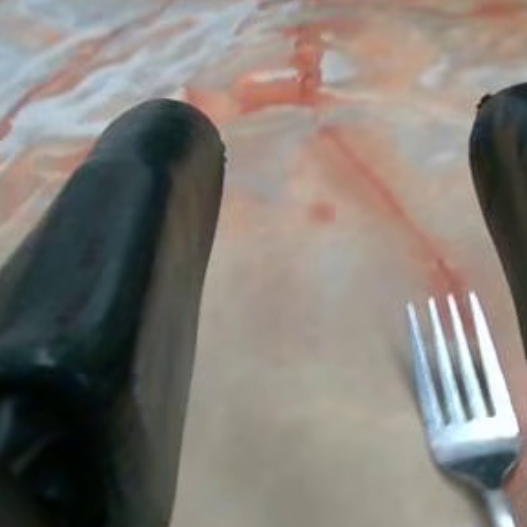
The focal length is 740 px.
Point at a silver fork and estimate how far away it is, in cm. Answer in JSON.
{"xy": [475, 445], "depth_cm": 17.8}
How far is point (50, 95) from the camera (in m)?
0.382
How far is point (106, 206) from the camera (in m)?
0.067
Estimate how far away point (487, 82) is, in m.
0.320
